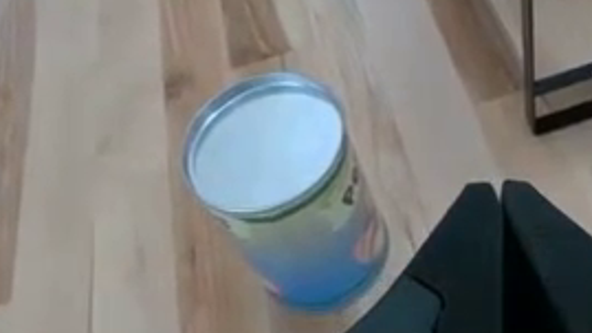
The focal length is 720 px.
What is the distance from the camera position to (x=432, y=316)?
0.214ft

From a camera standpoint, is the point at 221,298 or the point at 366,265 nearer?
the point at 366,265

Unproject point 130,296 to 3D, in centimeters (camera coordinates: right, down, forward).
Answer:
(-8.1, 6.4, 38.8)

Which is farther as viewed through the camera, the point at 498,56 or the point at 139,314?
the point at 498,56

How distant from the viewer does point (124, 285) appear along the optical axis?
0.394 m

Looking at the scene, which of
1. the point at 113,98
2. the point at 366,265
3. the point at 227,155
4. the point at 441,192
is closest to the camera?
the point at 227,155

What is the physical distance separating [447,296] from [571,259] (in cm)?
1.6

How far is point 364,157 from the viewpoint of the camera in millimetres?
394

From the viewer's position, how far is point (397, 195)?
14.80 inches

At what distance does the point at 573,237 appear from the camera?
8.1cm

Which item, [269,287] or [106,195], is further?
[106,195]

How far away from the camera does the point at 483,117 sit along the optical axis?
1.268 ft

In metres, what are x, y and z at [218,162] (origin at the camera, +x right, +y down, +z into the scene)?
(-0.029, -0.002, 0.299)

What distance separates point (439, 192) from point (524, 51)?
0.286ft

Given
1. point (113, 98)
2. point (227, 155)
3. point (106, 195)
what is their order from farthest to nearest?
point (113, 98) > point (106, 195) > point (227, 155)

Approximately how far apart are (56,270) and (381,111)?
0.634 ft

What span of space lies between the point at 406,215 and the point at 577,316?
12.04 inches

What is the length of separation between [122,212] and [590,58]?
265 millimetres

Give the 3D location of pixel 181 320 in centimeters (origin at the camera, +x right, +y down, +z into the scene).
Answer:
(-5.3, 7.4, 37.2)

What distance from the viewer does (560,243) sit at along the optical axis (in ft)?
0.260

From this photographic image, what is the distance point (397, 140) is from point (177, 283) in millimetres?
136

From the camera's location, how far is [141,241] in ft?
1.331

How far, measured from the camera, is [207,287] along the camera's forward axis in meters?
0.378
